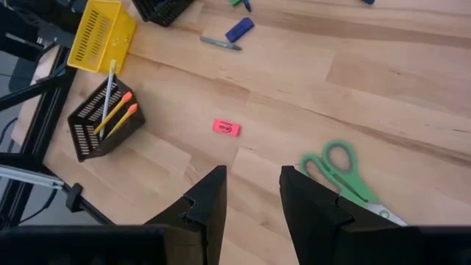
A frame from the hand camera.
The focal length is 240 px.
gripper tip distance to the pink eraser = 29 centimeters
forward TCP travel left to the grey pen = 35 centimeters
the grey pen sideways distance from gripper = 3 centimeters to the left
